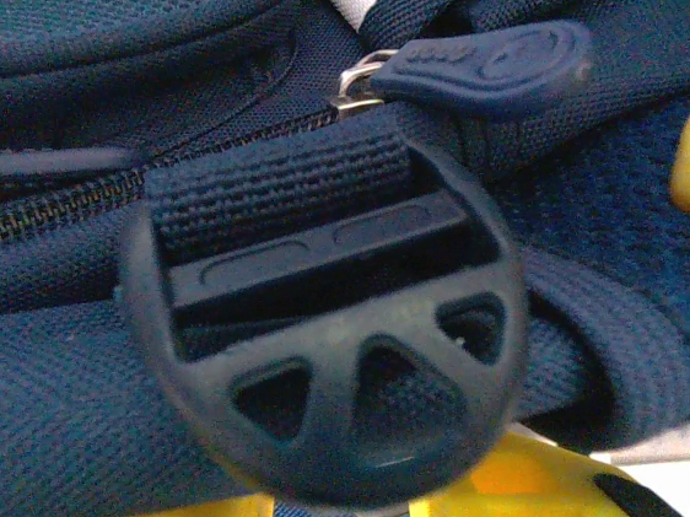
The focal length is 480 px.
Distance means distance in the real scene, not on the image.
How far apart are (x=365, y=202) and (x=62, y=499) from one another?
5.0 centimetres

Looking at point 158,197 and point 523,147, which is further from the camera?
point 523,147

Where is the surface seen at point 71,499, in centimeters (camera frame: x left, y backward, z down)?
(3.0, -5.2, 2.6)

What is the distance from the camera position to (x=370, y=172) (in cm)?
6.6

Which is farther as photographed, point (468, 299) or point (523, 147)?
point (523, 147)

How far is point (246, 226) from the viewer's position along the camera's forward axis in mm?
62

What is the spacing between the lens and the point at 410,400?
5.3cm

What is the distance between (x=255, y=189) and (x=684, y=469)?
0.701 feet

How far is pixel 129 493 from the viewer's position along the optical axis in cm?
5.2

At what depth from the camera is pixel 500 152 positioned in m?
0.09

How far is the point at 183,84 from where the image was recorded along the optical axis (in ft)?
0.39

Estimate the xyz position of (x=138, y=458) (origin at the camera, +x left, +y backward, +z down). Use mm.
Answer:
(22, -52, 22)

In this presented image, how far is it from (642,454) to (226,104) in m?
0.20

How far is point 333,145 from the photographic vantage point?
0.07 m

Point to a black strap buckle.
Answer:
[324, 349]

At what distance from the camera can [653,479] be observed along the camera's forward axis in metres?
0.19
